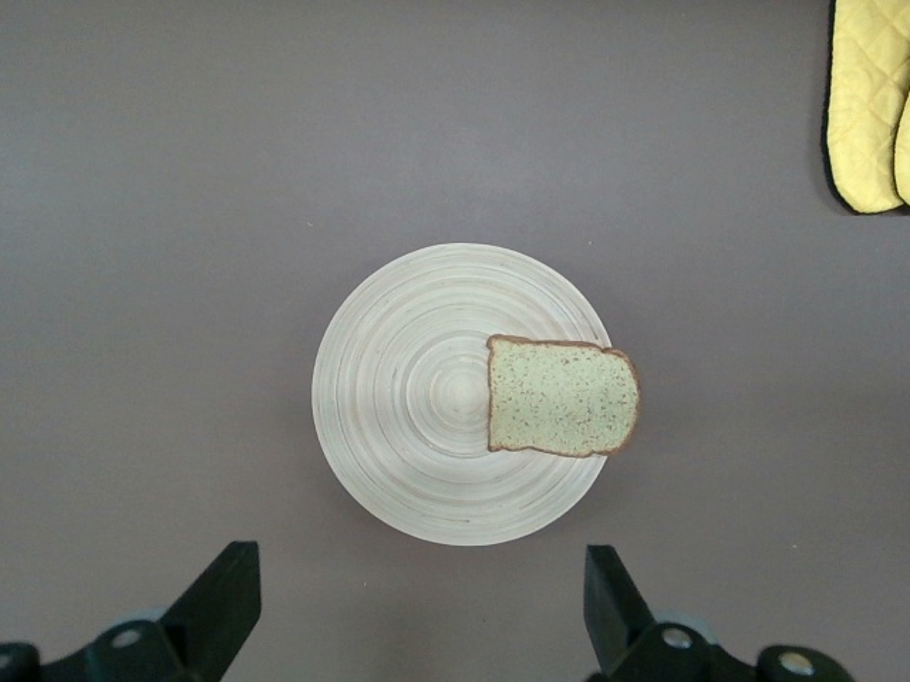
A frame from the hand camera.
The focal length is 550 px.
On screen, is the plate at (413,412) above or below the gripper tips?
Above

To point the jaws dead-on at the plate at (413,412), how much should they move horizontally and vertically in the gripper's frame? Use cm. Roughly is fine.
left 4, down 4

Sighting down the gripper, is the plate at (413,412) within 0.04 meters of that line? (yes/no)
No

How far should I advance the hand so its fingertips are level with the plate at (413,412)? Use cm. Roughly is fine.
40

